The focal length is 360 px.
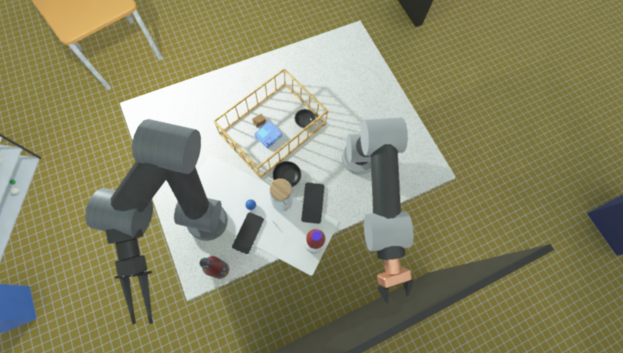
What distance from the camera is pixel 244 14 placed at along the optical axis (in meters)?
2.60

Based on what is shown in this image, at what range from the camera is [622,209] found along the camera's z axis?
78.08 inches

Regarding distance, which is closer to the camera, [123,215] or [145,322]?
[123,215]

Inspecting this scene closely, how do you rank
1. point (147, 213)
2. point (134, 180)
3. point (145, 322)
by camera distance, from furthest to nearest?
point (145, 322), point (147, 213), point (134, 180)

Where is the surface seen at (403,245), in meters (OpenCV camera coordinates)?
(0.247, 0.184, 0.966)

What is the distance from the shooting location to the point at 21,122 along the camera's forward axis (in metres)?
2.25

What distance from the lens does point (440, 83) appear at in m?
2.48

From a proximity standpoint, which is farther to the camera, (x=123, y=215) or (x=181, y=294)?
(x=181, y=294)

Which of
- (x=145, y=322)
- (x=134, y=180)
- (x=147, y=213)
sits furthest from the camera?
(x=145, y=322)

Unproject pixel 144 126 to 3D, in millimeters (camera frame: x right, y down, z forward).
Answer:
(-367, -111, 804)

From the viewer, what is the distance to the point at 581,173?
90.70 inches

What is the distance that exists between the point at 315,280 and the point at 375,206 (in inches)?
45.41

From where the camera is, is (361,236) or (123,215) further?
(361,236)

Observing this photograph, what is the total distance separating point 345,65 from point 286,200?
0.69 metres

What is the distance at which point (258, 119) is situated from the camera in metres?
1.41

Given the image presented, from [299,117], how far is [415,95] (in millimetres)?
1286

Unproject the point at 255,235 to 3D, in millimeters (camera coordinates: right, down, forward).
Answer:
(-197, 207, 1276)

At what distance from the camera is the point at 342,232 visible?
211.4 cm

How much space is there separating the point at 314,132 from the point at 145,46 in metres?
1.71

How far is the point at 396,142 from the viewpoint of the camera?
99.4 cm

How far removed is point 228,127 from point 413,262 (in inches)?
51.82

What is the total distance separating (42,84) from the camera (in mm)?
2350

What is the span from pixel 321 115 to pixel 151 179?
67.9cm
